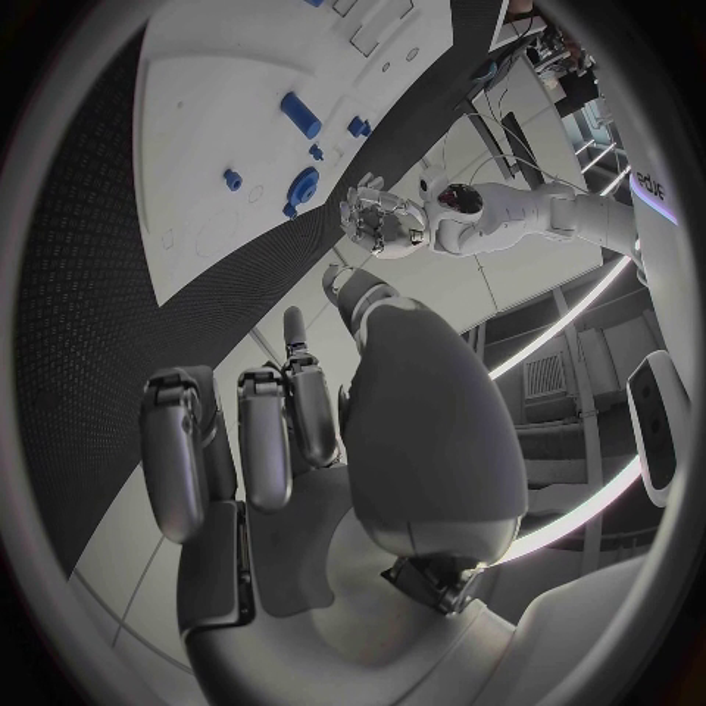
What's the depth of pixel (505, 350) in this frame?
7.6 feet

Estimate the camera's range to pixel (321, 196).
1.3 feet

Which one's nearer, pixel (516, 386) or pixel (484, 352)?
pixel (516, 386)

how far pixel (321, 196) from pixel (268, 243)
0.5 feet

